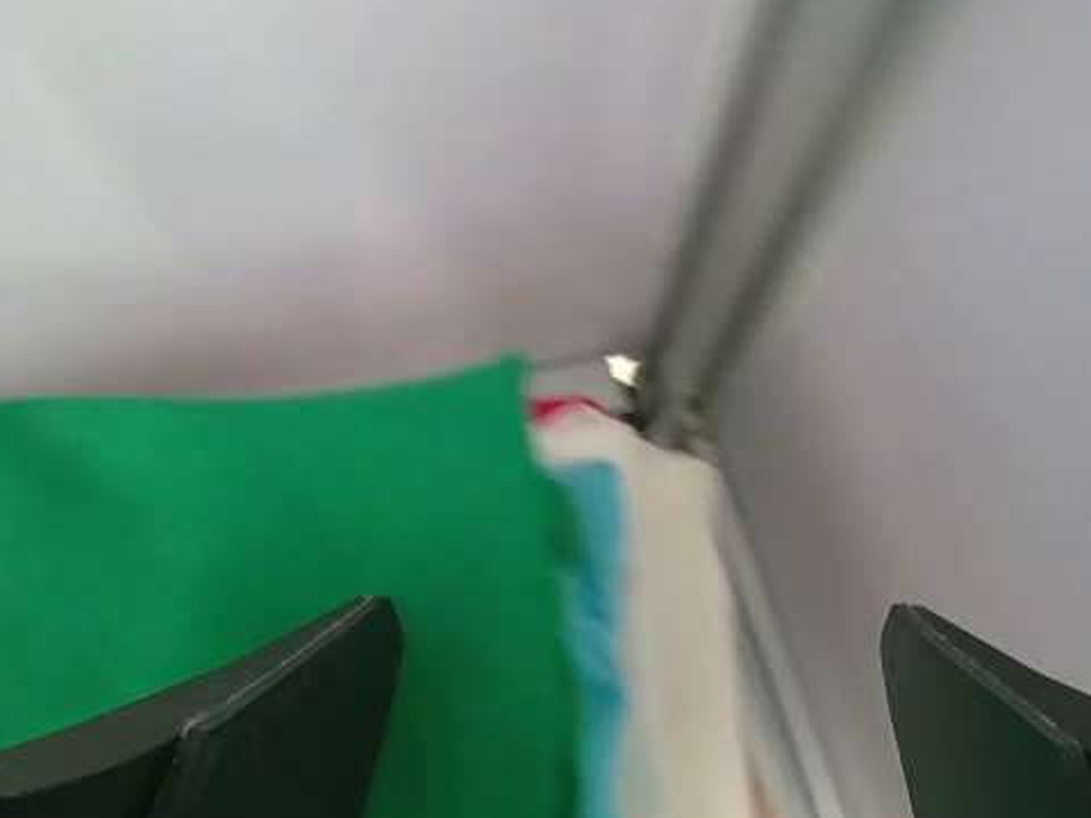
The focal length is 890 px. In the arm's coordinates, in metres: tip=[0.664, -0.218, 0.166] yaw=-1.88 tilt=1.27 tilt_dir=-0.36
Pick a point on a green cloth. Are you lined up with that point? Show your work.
Green cloth: at (112, 546)
Going straight down, the gripper lands at: (595, 694)
Offset right in the image ≈ -0.106 m
Offset up in the image ≈ 0.026 m
Image right, in the arm's axes = (cos(yaw), sin(yaw)) = (cos(-1.88), sin(-1.88)) = (-0.304, -0.953)
Image up, in the arm's axes = (-sin(yaw), cos(yaw)) = (0.953, -0.304)
Move = offset right × image right + offset up × image up = -0.106 × (-0.304, -0.953) + 0.026 × (0.953, -0.304) = (0.057, 0.093) m
New position = tip + move = (0.664, -0.218) + (0.057, 0.093) = (0.721, -0.125) m
Distance to move = √(0.057² + 0.093²) = 0.109 m
Lined up (within 0.02 m)? 0.109 ≥ 0.02, so no
